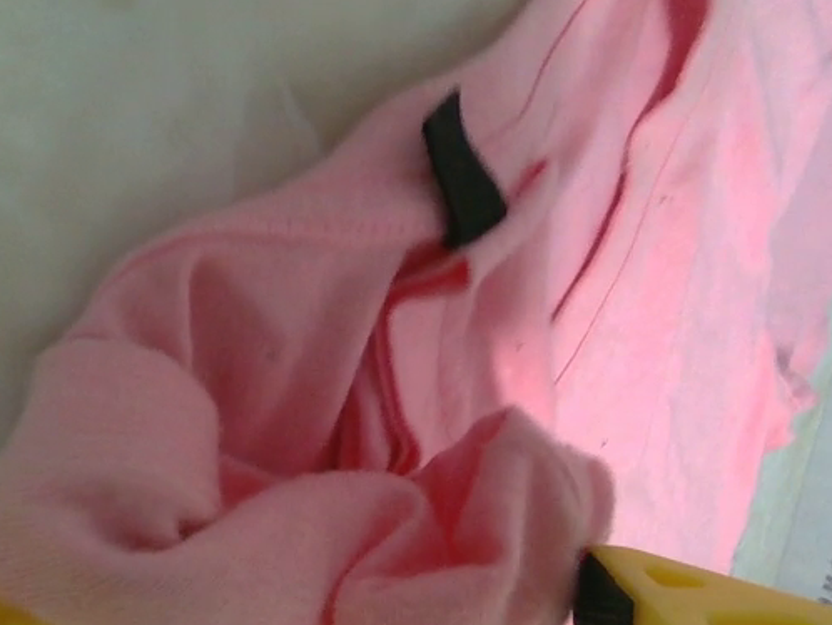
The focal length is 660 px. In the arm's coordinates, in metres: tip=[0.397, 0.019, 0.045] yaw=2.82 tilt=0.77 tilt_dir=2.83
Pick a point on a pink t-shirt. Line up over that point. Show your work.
Pink t-shirt: at (350, 508)
Going straight down, the gripper lands at: (360, 574)
Error right in the image ≈ -0.003 m
Error up in the image ≈ 0.015 m
Image right, in the arm's axes = (cos(yaw), sin(yaw)) = (cos(2.82), sin(2.82)) = (-0.949, 0.316)
Image up, in the arm's axes = (-sin(yaw), cos(yaw)) = (-0.316, -0.949)
Move = error right × image right + error up × image up = -0.003 × (-0.949, 0.316) + 0.015 × (-0.316, -0.949) = (-0.002, -0.015) m
New position = tip + move = (0.397, 0.019) + (-0.002, -0.015) = (0.395, 0.004) m
Distance to move = √((-0.002)² + (-0.015)²) = 0.015 m
Lined up before the move (within 0.02 m)? 0.015 < 0.02, so yes
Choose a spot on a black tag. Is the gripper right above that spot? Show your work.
Black tag: at (475, 204)
Going straight down, the gripper lands at: (360, 574)
Error right in the image ≈ 0.039 m
Error up in the image ≈ 0.044 m
Image right, in the arm's axes = (cos(yaw), sin(yaw)) = (cos(2.82), sin(2.82)) = (-0.949, 0.316)
Image up, in the arm's axes = (-sin(yaw), cos(yaw)) = (-0.316, -0.949)
Move = error right × image right + error up × image up = 0.039 × (-0.949, 0.316) + 0.044 × (-0.316, -0.949) = (-0.051, -0.029) m
New position = tip + move = (0.397, 0.019) + (-0.051, -0.029) = (0.346, -0.010) m
Distance to move = √((-0.051)² + (-0.029)²) = 0.059 m
Lined up (within 0.02 m)? 0.059 ≥ 0.02, so no
